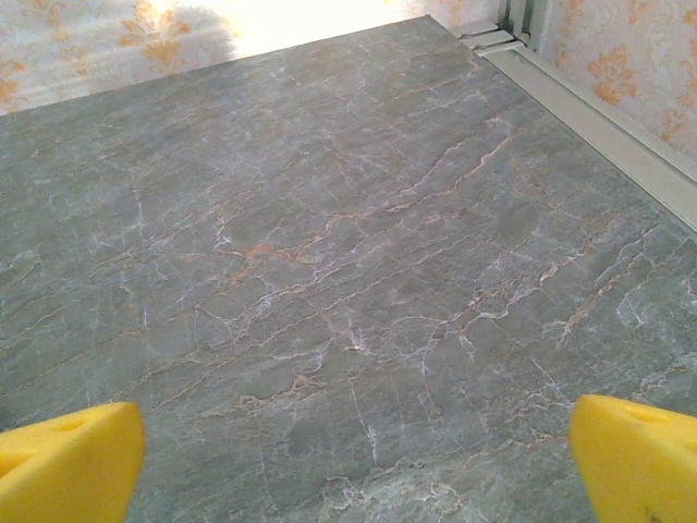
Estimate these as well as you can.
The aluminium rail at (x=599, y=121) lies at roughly 0.294 meters from the camera.
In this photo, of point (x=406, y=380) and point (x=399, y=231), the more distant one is point (x=399, y=231).
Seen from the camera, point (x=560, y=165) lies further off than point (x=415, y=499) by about 0.104 meters.
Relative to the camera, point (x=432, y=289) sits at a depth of 0.199 meters.
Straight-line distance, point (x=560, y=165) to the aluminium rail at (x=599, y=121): 0.081 meters.
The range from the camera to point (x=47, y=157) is 0.321 meters.
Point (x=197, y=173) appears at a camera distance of 0.283 meters.
